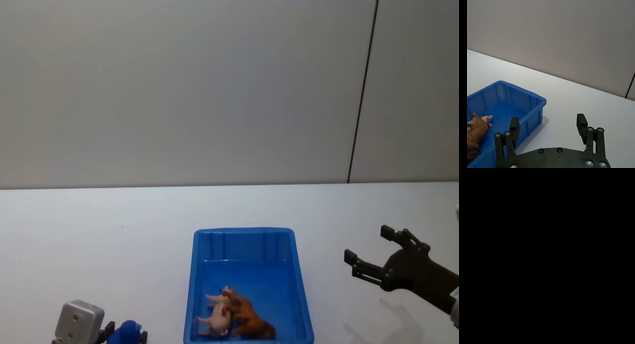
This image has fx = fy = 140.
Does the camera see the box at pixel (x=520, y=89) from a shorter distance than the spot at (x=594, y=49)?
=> Yep.
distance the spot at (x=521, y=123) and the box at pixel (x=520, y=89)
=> As the crow flies, the spot at (x=521, y=123) to the box at pixel (x=520, y=89) is 0.126 m.
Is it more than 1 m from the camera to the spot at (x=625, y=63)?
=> Nope.
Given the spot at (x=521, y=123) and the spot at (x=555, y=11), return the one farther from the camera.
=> Of the spot at (x=521, y=123) and the spot at (x=555, y=11), the one sitting further away is the spot at (x=555, y=11).
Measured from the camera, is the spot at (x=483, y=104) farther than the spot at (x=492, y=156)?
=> Yep.
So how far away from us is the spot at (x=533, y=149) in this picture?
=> The z-distance from the camera to the spot at (x=533, y=149) is 0.305 m.
